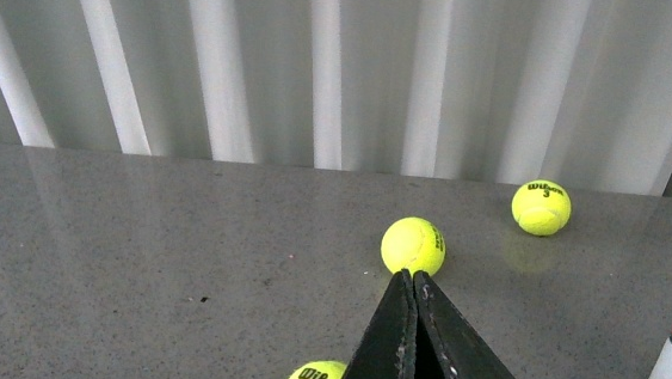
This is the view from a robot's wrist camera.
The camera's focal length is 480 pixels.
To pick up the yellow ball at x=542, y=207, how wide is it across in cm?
6.9 cm.
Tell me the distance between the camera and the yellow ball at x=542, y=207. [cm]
56.2 cm.
